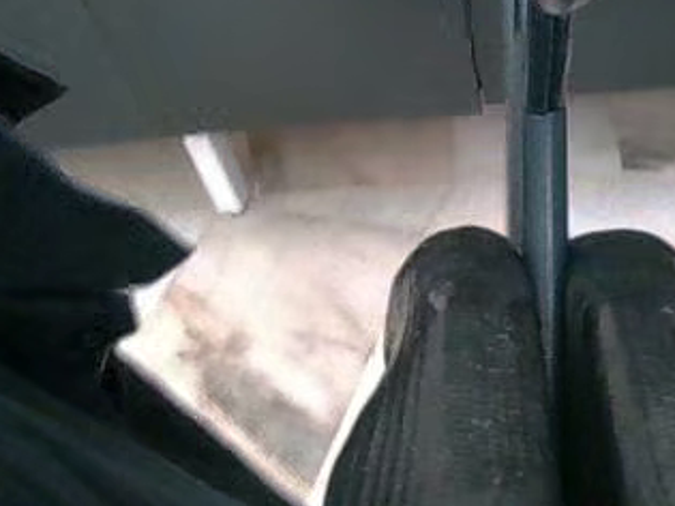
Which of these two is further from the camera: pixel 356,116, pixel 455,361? Pixel 356,116
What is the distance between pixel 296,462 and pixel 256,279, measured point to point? 0.252 m
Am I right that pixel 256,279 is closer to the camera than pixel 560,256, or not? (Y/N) N
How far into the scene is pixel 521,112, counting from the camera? 0.087 m
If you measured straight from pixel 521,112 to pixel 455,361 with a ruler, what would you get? 0.031 m
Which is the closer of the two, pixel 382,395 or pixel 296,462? Pixel 382,395
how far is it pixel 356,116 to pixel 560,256 0.836 m
